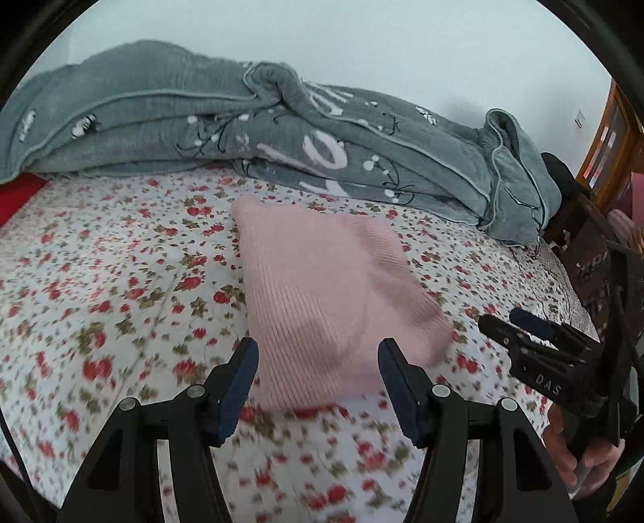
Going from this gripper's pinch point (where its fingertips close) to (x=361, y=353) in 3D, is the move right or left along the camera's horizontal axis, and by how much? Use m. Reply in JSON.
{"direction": "right", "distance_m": 0.035}

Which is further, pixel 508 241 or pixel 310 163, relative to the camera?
pixel 508 241

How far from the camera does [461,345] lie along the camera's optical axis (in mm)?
282

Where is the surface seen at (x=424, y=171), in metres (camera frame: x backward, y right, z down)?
(-0.460, 0.230, -0.233)

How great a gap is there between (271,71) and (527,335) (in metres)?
0.55

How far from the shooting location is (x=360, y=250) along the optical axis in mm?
296

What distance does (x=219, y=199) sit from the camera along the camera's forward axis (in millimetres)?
396

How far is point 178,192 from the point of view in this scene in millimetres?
385

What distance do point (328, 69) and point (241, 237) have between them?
63.2 cm

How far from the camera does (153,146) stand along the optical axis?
345mm

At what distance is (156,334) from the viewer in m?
0.21

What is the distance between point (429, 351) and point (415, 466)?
0.397ft

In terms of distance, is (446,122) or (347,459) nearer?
(347,459)

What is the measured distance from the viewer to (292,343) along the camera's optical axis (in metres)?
0.19

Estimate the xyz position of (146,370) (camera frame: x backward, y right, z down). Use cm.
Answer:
(-18.3, -16.2, 8.6)

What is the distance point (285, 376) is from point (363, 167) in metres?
0.42

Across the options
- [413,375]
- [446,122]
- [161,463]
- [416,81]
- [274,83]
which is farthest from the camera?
[446,122]

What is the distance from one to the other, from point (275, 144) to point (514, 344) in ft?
1.48

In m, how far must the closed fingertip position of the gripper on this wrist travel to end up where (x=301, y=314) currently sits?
0.07

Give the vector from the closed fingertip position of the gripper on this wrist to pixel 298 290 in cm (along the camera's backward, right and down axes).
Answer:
(-8.9, -1.7, -2.5)

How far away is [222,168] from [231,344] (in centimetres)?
39.2

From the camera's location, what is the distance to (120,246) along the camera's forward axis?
269mm

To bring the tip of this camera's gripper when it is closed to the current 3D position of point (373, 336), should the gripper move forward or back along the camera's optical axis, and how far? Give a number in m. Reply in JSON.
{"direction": "forward", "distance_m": 0.073}

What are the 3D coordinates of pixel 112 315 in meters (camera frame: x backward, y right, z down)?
(-0.202, -0.227, 0.039)

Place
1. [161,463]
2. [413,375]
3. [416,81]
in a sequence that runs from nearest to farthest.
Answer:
[413,375]
[161,463]
[416,81]

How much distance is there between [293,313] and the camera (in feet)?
0.66

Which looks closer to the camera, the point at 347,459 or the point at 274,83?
the point at 347,459
